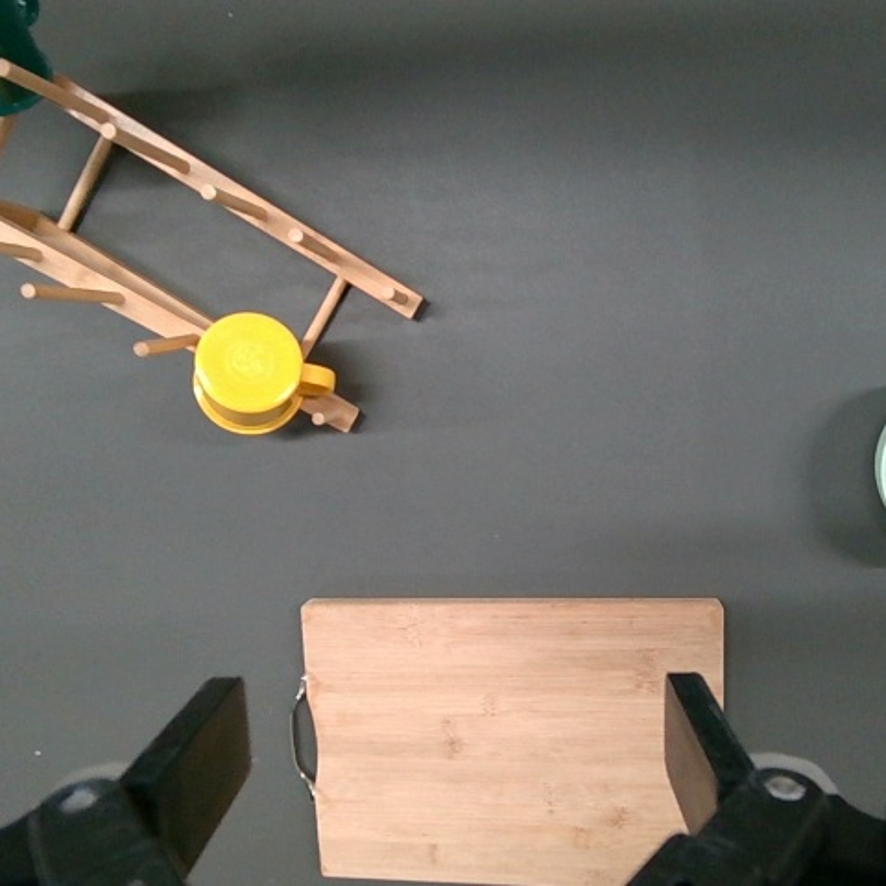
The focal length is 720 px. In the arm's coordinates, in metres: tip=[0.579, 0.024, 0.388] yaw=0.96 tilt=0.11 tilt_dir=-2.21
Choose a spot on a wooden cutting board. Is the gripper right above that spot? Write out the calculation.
Wooden cutting board: pixel (488, 730)
Going straight down, the gripper lands at: (548, 487)
Error right in the picture ≈ -0.049 m
Error up in the picture ≈ -0.194 m
Picture right, in the arm's axes = (cos(yaw), sin(yaw)) = (cos(0.96), sin(0.96)) = (0.574, 0.819)
Picture up, in the arm's axes = (-sin(yaw), cos(yaw)) = (-0.819, 0.574)
Move = error right · picture right + error up · picture up = -0.049 · (0.574, 0.819) + (-0.194) · (-0.819, 0.574) = (0.131, -0.151) m
Target = tip + move = (0.579, 0.024) + (0.131, -0.151) = (0.710, -0.127) m
Length of the move = √(0.131² + (-0.151)²) = 0.200 m
Lined up (within 0.02 m)? 0.200 ≥ 0.02, so no
